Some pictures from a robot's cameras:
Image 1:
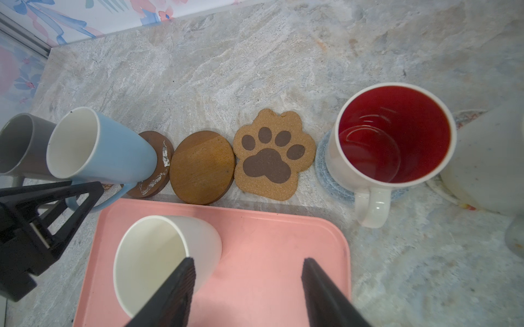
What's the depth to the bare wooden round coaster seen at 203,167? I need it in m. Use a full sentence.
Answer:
The distance between the lens and the bare wooden round coaster seen at 203,167 is 0.278 metres.
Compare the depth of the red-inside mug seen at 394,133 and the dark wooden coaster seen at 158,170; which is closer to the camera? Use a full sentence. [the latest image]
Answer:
Of the red-inside mug seen at 394,133 and the dark wooden coaster seen at 158,170, the shallower in depth is the red-inside mug.
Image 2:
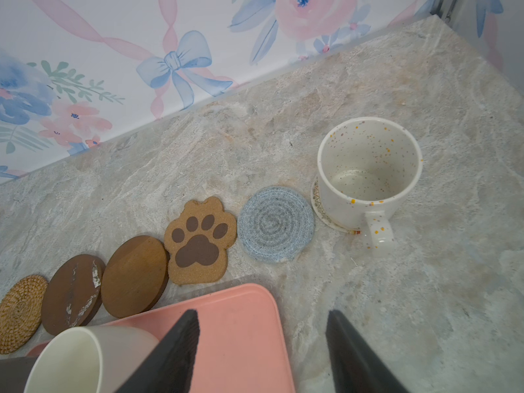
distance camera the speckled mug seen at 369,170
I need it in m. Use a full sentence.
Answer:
The depth of the speckled mug seen at 369,170 is 0.285 metres.
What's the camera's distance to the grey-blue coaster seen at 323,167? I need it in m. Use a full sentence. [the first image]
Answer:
The camera is separated from the grey-blue coaster seen at 323,167 by 0.237 metres.
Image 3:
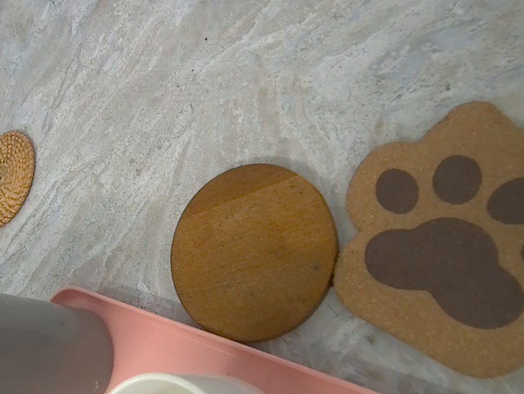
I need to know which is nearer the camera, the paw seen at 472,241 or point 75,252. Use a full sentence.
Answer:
Of point 75,252 and the paw seen at 472,241, the one nearer the lens is the paw seen at 472,241.
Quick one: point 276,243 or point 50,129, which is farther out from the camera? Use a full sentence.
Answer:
Looking at point 50,129 and point 276,243, the one further back is point 50,129.
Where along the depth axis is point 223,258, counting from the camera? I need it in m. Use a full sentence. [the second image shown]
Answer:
Seen from the camera, point 223,258 lies at a depth of 0.303 metres.
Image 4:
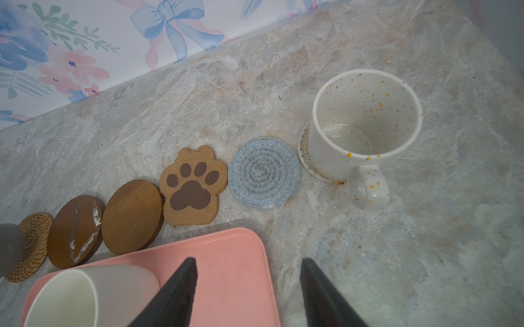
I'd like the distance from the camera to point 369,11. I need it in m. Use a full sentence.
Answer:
In this image, the depth of point 369,11 is roughly 0.333 metres.
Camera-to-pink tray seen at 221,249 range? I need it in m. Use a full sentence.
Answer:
Relative to the camera, the pink tray seen at 221,249 sits at a depth of 0.251 metres.
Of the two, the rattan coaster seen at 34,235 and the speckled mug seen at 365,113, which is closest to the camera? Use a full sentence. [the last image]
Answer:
Between the rattan coaster seen at 34,235 and the speckled mug seen at 365,113, the one closer to the camera is the speckled mug.
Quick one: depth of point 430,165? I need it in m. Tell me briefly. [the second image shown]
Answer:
Along the camera's viewing axis, point 430,165 is 0.289 metres out.
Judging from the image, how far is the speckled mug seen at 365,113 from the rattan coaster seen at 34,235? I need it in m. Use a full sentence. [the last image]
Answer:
The distance from the speckled mug seen at 365,113 to the rattan coaster seen at 34,235 is 0.571 metres.
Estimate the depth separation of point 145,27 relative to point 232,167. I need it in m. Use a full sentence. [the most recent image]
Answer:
From the camera, point 145,27 is more distant than point 232,167 by 0.081 metres.
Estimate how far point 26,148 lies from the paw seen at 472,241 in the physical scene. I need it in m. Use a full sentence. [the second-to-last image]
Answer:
The distance from the paw seen at 472,241 to point 26,148 is 0.389 metres.
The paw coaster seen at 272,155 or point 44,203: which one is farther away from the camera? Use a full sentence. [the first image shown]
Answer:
Between the paw coaster seen at 272,155 and point 44,203, the one lying at greater depth is the paw coaster seen at 272,155.
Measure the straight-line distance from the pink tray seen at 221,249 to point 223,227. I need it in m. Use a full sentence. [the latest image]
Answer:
Measured point to point, the pink tray seen at 221,249 and point 223,227 are 0.026 metres apart.
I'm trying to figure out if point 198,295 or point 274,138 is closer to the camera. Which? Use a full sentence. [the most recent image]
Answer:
Comparing how far point 198,295 and point 274,138 are from the camera, the nearer is point 198,295.
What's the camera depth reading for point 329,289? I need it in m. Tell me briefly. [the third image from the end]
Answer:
Point 329,289 is at a depth of 0.261 metres.
